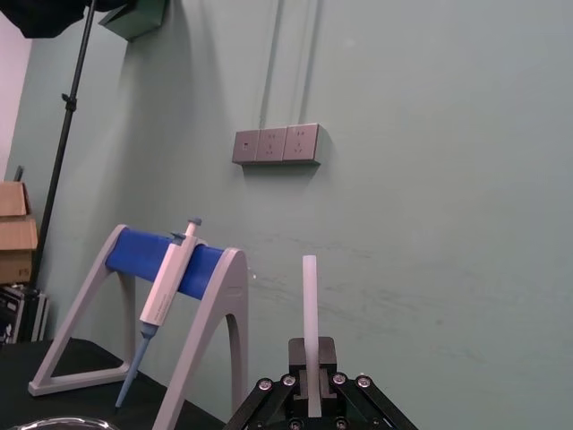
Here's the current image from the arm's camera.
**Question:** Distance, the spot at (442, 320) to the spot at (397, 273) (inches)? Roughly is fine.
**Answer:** Around 5 inches.

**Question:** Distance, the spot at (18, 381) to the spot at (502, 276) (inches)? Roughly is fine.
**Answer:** Around 32 inches.

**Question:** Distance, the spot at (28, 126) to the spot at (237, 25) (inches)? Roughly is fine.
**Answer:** Around 69 inches.

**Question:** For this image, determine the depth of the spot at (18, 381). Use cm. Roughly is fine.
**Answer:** About 56 centimeters from the camera.

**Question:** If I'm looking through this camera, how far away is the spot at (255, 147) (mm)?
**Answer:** Estimated at 910 millimeters.

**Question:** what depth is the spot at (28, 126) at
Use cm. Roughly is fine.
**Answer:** About 211 centimeters from the camera.

